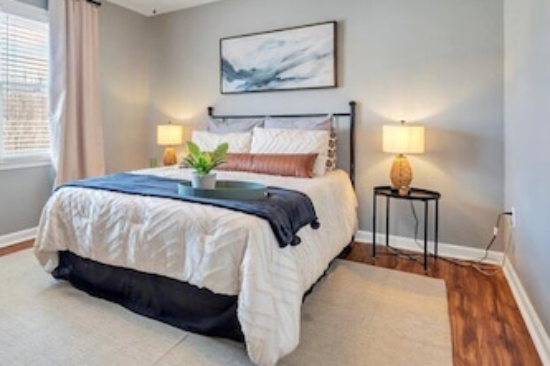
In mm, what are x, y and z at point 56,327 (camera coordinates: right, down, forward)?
(-1193, 787, 2054)

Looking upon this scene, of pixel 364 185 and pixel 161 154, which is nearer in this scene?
pixel 364 185

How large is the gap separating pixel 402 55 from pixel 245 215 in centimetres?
245

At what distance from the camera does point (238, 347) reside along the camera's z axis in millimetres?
2144

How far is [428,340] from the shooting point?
2.40m

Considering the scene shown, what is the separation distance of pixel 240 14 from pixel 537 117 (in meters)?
2.87

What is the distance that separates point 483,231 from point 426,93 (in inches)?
46.1

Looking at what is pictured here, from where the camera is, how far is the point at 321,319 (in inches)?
98.6

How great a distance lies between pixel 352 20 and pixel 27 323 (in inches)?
140

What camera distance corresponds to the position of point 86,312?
2.24 metres

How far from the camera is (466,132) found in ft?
11.9

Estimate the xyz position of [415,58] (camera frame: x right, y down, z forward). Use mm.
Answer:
(1145, -1105, 3655)

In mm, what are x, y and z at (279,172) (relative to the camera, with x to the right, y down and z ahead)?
(-1, -107, 3294)

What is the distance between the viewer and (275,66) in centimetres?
404

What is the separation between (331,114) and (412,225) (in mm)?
1167

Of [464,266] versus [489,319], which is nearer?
[489,319]

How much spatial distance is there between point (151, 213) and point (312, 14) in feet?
9.05

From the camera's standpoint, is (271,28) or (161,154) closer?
(271,28)

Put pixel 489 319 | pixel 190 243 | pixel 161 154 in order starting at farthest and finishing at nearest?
pixel 161 154
pixel 489 319
pixel 190 243

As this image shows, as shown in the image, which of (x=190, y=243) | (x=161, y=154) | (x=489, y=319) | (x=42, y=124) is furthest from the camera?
(x=161, y=154)

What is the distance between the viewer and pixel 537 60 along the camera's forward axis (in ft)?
7.71

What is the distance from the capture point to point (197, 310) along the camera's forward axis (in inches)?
85.8

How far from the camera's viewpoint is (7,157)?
309 centimetres
